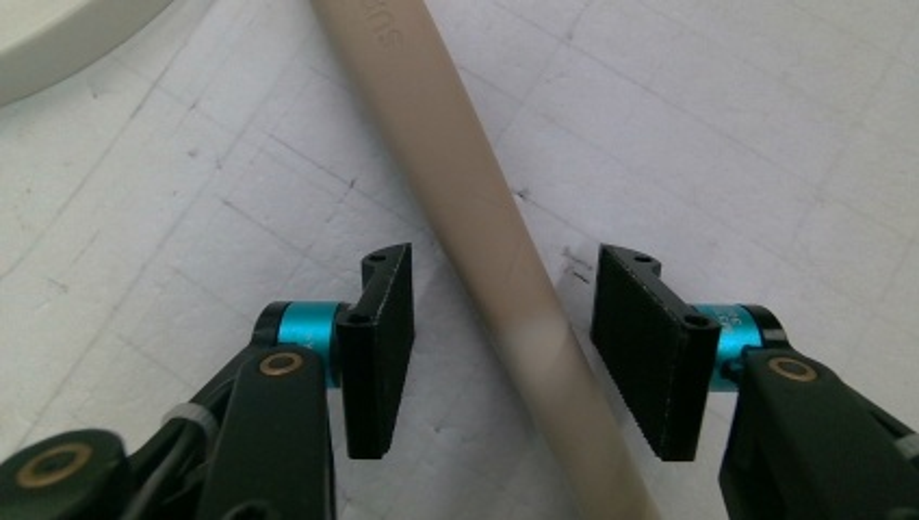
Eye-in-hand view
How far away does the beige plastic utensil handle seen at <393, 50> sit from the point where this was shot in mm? 100 millimeters.
